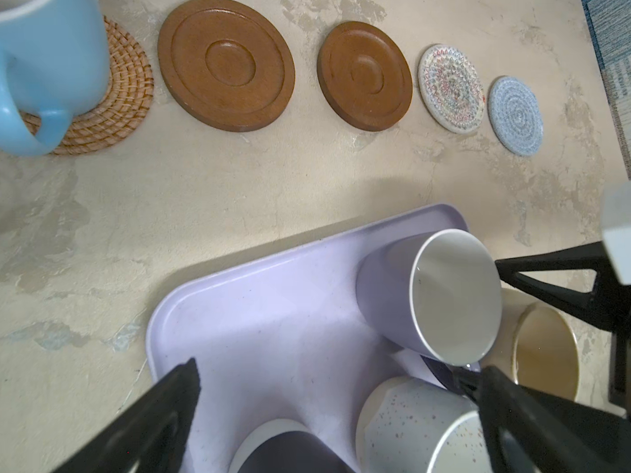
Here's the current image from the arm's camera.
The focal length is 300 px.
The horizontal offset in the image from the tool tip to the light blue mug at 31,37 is 13 cm left.
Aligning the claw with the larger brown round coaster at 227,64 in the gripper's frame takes 9 cm left and 8 cm up.
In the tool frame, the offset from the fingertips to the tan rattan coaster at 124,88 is 15 cm left, 7 cm up and 18 cm forward.
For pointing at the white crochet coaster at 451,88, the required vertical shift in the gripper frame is up.
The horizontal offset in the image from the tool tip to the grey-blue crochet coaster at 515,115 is 25 cm right.
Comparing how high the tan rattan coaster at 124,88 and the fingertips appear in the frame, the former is higher.
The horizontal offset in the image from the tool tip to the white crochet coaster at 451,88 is 14 cm right.
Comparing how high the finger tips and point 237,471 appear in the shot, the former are higher.
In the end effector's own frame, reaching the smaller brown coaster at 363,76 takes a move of 3 cm right, 7 cm up and 28 cm forward.
